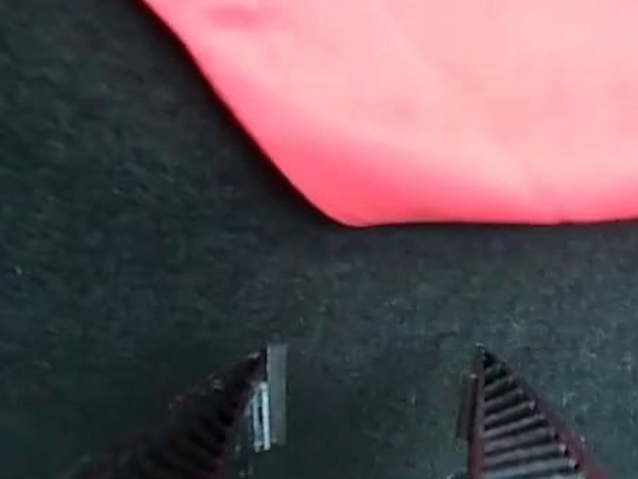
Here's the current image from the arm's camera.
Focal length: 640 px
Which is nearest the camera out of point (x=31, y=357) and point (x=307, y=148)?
point (x=307, y=148)
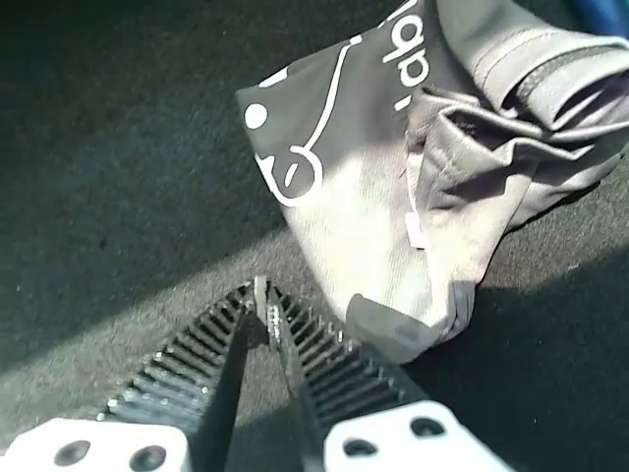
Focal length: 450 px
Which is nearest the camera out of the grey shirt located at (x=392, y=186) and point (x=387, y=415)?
point (x=387, y=415)
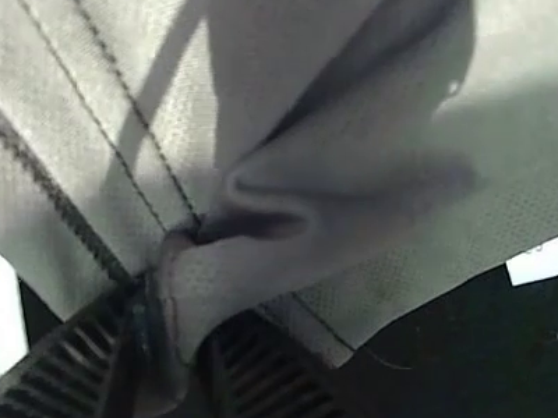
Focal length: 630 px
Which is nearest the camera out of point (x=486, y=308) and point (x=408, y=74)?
point (x=408, y=74)
